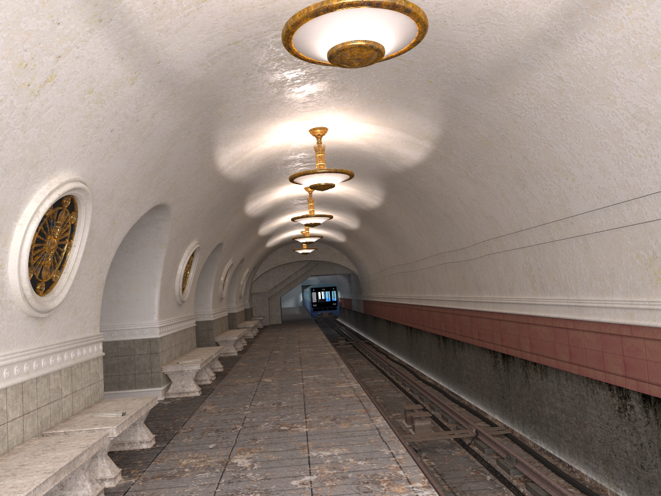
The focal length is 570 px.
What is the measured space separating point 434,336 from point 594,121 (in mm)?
10033

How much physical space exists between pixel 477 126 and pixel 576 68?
2.14 metres

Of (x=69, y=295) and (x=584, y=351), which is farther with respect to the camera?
(x=584, y=351)

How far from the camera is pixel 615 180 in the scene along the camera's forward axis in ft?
18.0

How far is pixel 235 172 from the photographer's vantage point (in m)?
9.58

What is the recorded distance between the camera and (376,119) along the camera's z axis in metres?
8.19

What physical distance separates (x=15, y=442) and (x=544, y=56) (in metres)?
5.34

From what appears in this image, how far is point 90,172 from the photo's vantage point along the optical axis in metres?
5.12

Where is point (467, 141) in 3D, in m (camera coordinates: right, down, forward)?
(1.80, -1.40, 7.55)

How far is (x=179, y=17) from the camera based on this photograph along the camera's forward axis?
4.35 meters

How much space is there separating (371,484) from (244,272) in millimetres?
18084

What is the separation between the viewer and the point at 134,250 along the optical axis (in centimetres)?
886

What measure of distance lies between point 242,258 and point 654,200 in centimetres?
1548

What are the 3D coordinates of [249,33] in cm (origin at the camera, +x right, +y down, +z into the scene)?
(-73, -193, 516)

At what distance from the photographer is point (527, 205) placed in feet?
24.5

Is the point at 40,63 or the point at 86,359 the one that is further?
the point at 86,359

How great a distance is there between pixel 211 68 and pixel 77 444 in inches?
137

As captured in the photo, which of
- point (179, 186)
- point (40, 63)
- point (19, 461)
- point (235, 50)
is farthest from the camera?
point (179, 186)

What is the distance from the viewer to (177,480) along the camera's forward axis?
4876 mm

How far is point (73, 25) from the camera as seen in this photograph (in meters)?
3.59

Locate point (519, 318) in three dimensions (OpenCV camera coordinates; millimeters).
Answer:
(2890, 1082, 8762)

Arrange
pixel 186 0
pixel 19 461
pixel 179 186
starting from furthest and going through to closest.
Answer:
pixel 179 186, pixel 186 0, pixel 19 461

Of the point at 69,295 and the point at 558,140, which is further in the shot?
the point at 558,140
